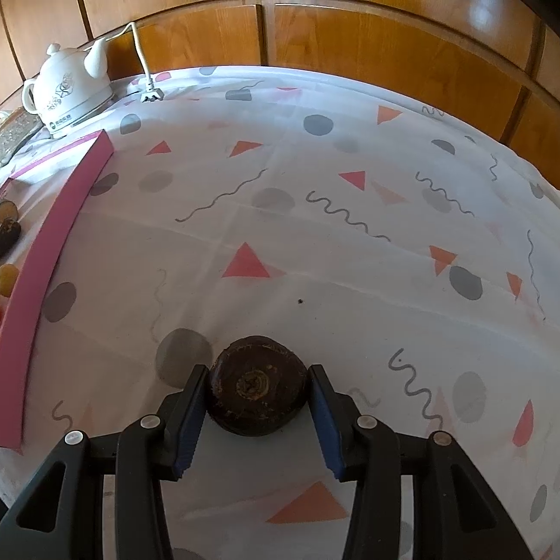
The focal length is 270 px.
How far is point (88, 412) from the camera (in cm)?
11.5
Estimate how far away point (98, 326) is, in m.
0.140
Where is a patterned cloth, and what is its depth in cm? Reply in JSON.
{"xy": [336, 218], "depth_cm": 17.4}
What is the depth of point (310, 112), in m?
0.227
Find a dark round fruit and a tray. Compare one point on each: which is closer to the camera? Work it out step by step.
Dark round fruit: at (257, 391), depth ≈ 10.2 cm
Tray: at (48, 195), depth ≈ 21.0 cm
Depths: 10.2 < 21.0
Answer: dark round fruit
